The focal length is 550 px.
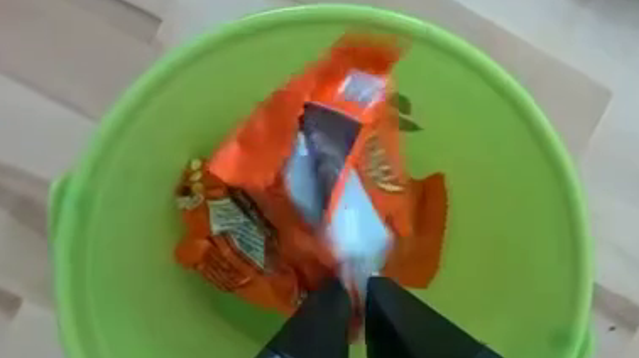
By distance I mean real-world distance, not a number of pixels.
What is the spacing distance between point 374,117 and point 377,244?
0.03 m

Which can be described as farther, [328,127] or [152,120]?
[152,120]

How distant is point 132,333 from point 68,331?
0.083ft

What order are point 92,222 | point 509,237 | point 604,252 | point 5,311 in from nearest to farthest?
1. point 92,222
2. point 509,237
3. point 5,311
4. point 604,252

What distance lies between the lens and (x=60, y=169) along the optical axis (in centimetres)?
25.3

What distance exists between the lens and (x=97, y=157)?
142 millimetres

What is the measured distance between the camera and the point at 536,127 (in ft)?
0.51

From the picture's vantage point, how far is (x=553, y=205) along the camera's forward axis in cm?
16.1

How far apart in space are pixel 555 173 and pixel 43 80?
8.72 inches

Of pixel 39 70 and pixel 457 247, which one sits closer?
pixel 457 247

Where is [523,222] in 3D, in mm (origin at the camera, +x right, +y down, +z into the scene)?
(65, 14, 175)

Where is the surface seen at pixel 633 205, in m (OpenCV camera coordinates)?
(0.157, 0.013, 0.275)

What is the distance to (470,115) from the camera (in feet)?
0.56

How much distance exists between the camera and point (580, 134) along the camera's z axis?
10.76 inches

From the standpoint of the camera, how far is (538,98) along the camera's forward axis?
0.892 ft

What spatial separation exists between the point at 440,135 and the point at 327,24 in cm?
5.8

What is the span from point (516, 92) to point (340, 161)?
2.66 inches

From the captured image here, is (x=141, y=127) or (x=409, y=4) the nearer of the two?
(x=141, y=127)

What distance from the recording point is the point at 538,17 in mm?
273

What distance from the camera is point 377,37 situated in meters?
0.15

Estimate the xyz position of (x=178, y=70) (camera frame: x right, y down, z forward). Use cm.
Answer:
(-3.7, -2.9, 14.7)

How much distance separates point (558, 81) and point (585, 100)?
1.7 cm

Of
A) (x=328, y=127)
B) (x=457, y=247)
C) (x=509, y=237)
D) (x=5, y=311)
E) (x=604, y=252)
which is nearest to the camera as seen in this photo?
(x=328, y=127)
